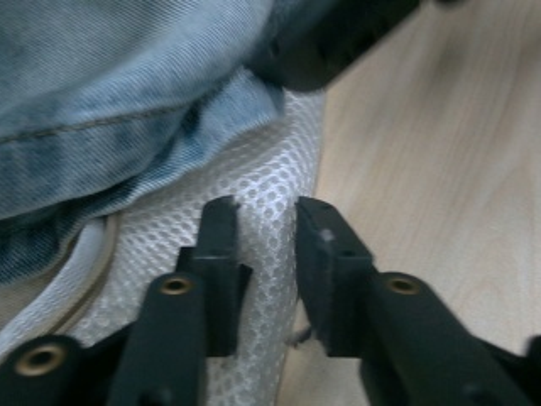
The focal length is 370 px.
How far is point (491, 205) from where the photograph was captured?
0.13 metres

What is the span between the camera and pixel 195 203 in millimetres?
100

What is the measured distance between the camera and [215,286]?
70mm

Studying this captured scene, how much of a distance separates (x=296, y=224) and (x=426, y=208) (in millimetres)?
57

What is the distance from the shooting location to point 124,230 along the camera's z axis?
0.10 metres

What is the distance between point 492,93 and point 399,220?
2.65 inches

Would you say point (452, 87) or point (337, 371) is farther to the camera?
point (452, 87)

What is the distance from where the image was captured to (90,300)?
0.09m

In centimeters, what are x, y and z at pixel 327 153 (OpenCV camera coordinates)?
(1.9, -1.7, 13.0)

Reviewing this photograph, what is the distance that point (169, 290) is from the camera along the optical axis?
65 millimetres

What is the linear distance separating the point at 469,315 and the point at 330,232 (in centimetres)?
6.5

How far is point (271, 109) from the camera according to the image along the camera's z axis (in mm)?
105

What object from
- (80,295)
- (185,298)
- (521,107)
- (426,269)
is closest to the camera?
(185,298)

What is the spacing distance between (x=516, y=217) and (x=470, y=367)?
0.320 feet

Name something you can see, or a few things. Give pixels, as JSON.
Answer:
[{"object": "white mesh bag", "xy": [259, 178]}]

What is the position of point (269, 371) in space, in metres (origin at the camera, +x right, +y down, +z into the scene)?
(0.000, 0.039, 0.085)

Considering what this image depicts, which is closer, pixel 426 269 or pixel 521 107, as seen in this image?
pixel 426 269

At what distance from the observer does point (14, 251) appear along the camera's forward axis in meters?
0.09
